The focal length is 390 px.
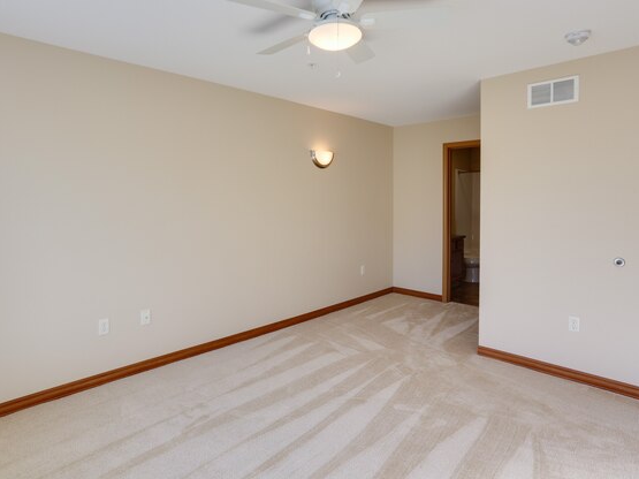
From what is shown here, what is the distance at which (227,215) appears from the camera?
146 inches

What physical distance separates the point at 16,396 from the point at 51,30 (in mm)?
2367

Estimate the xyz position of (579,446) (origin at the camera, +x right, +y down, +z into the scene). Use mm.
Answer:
(1459, 1159, 2213)

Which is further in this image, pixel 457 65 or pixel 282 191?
pixel 282 191

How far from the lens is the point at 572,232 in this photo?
9.99 feet

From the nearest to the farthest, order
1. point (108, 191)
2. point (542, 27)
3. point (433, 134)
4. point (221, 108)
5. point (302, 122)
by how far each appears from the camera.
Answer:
point (542, 27) → point (108, 191) → point (221, 108) → point (302, 122) → point (433, 134)

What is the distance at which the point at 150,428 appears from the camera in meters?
2.38

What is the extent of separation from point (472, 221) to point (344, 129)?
11.7ft

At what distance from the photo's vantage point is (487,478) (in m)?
1.95

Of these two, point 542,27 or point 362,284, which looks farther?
point 362,284

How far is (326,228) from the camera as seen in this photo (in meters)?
4.70

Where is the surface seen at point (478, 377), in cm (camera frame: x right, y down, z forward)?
(124, 107, 308)

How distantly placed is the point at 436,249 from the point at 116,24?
4.29 metres

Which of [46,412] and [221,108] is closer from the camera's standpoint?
[46,412]

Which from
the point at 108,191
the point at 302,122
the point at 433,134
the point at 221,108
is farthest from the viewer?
the point at 433,134

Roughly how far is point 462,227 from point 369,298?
2.61 m

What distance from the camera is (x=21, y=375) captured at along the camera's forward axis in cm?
261

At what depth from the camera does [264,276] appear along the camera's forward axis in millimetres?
4068

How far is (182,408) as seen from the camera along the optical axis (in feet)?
8.59

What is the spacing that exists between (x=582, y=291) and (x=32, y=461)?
374 cm

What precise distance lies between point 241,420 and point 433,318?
9.11ft

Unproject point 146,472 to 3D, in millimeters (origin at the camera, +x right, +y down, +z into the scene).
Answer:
(-880, 1188, 2002)

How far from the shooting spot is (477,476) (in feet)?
6.45
